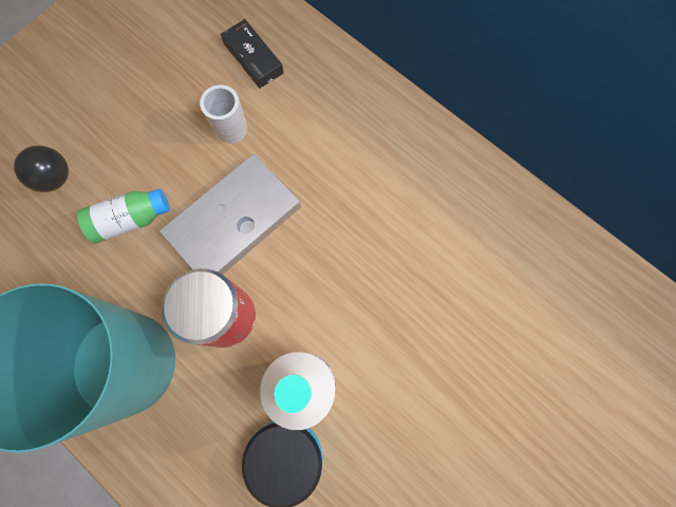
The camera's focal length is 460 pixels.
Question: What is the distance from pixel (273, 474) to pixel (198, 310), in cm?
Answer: 19.1 centimetres

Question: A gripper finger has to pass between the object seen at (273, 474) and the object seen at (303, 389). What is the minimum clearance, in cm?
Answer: 0.5 centimetres

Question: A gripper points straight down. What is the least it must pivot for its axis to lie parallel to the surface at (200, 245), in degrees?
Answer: 90 degrees

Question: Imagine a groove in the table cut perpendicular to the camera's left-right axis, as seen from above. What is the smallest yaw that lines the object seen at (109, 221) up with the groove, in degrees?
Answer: 68 degrees

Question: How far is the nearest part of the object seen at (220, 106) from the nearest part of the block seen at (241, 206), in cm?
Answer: 3.5 centimetres

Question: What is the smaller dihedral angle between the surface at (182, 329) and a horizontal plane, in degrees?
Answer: 1 degree

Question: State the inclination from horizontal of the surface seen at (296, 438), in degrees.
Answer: 0 degrees

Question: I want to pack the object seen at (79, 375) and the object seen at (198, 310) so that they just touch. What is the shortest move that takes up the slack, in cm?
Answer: 2.6 centimetres

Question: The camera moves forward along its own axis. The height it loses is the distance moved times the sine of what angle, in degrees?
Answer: 77 degrees

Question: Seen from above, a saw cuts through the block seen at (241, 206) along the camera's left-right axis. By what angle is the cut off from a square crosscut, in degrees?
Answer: 46 degrees

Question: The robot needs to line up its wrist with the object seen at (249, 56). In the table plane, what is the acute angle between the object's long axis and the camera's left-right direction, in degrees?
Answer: 53 degrees

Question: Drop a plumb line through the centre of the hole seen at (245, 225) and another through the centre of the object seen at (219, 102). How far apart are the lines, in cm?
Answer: 14.3 centimetres

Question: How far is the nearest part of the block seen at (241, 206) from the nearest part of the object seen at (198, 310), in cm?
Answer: 0.5 centimetres

